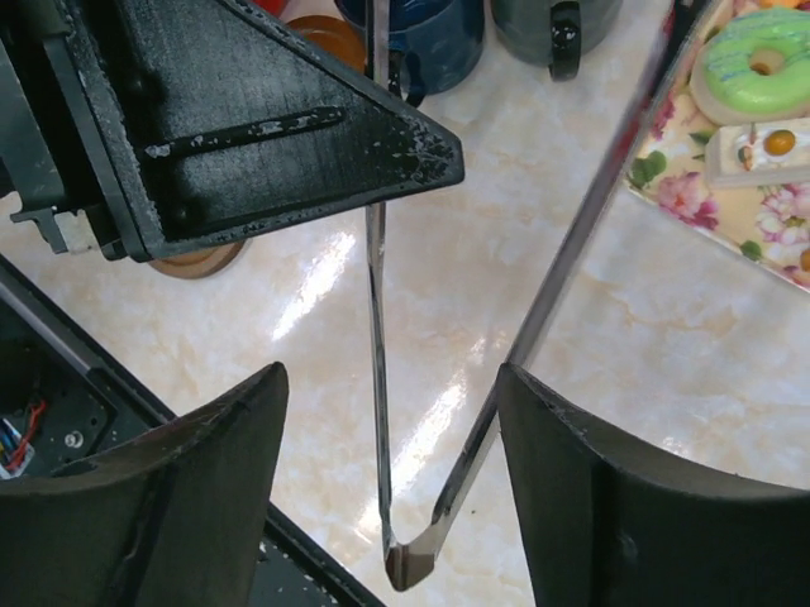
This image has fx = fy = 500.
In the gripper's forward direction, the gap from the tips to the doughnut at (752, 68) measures 20 centimetres.
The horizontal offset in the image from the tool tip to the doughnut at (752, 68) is 20 centimetres right.
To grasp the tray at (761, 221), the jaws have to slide right.
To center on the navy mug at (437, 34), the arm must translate right.
